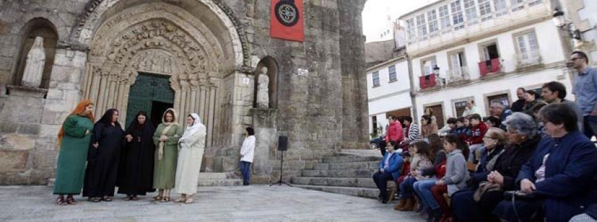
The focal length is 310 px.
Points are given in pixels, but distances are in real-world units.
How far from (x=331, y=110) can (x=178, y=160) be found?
18.6 ft

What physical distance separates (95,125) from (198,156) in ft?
4.96

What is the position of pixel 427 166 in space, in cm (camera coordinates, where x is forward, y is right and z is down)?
(402, 167, 71)

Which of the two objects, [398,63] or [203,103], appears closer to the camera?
[203,103]

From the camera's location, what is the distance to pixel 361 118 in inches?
419

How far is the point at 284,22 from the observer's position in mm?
9516

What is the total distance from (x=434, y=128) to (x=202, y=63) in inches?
247

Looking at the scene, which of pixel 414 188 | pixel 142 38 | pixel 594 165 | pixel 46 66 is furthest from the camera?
pixel 142 38

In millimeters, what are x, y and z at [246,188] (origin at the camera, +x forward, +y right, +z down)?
(6637, -1113, 1659)

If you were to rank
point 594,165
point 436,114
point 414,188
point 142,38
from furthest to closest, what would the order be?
point 436,114, point 142,38, point 414,188, point 594,165

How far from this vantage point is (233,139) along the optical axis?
26.2 feet

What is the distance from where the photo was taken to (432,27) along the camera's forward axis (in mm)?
19141

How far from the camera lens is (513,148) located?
2727mm

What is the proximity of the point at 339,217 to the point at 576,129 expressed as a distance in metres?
2.32

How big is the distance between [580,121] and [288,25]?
24.8 feet

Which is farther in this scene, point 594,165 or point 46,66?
point 46,66

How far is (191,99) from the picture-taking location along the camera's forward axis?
8.66 m

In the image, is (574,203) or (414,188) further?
(414,188)

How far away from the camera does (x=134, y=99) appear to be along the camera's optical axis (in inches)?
322

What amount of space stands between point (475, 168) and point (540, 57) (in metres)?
14.4

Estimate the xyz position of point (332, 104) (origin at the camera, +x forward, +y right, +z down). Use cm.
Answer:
(962, 106, -21)

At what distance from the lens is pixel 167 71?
855 cm

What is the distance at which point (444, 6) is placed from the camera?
18594 mm
